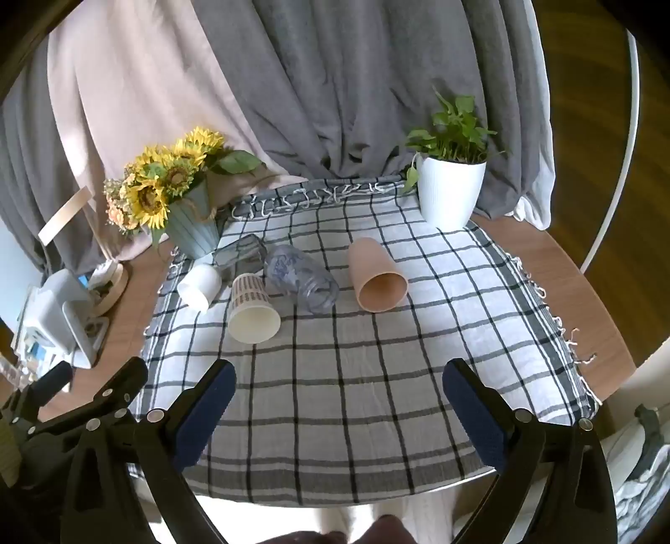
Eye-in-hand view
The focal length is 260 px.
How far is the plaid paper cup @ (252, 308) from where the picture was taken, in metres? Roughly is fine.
0.33 metres
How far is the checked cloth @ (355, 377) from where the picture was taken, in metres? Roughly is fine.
0.31 metres
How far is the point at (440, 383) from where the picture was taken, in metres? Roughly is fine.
0.29 metres
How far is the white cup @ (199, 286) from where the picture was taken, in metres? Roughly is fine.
0.38 metres
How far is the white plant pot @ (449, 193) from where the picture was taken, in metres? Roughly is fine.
0.42 metres
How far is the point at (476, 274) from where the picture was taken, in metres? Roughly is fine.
0.40 metres
